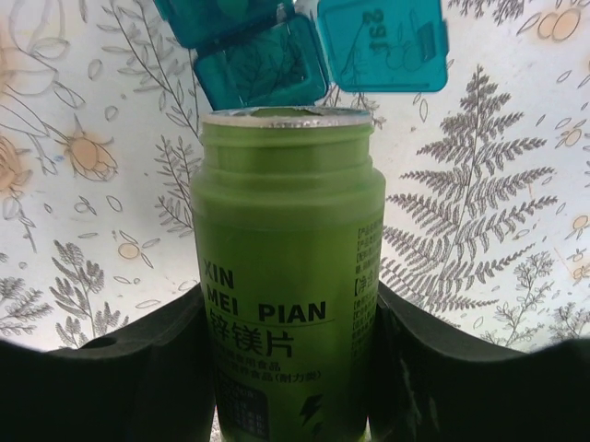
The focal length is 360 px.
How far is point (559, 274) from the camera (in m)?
0.217
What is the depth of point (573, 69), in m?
0.148
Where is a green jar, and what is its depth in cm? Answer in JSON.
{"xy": [288, 189], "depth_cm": 7.2}
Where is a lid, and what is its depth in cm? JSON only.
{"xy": [261, 48], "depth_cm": 12.9}
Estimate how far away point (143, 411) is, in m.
0.060
